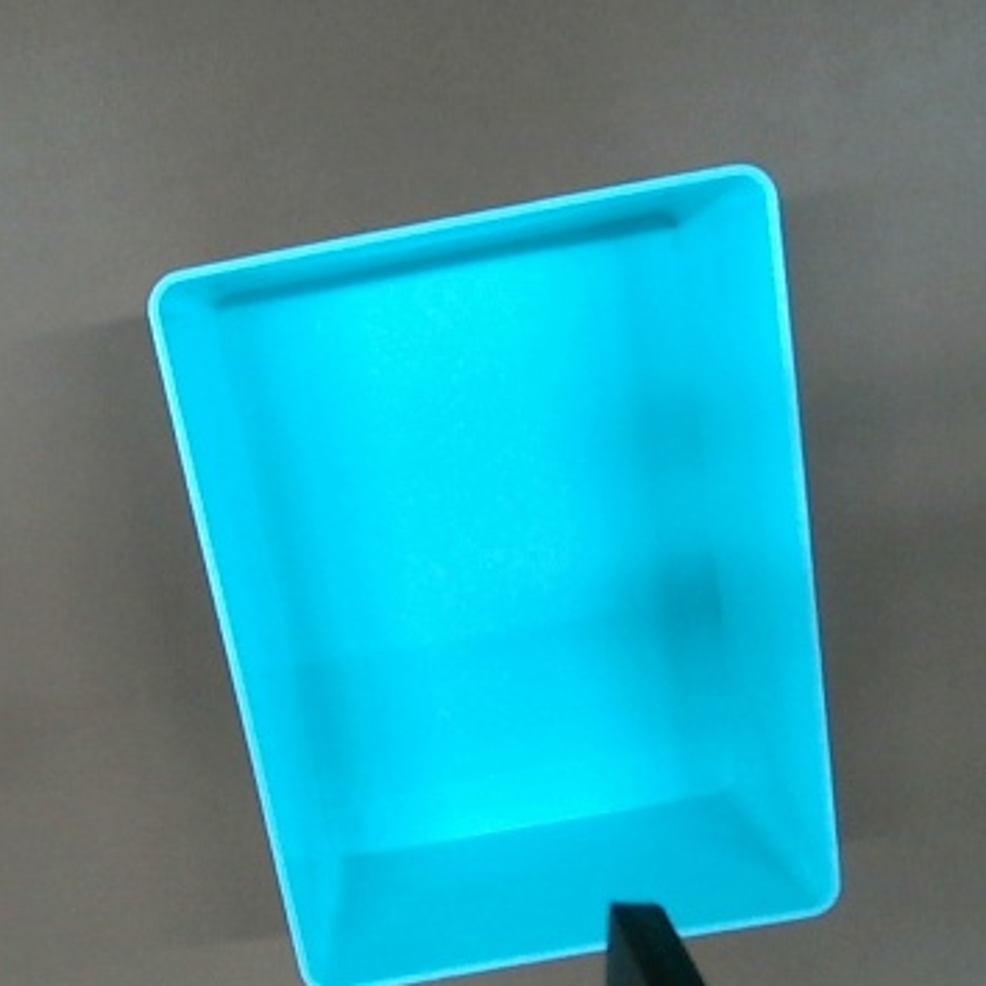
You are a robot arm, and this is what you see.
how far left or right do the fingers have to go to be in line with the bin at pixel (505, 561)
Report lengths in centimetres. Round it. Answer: right by 7
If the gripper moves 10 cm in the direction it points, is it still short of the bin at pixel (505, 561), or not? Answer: Yes.
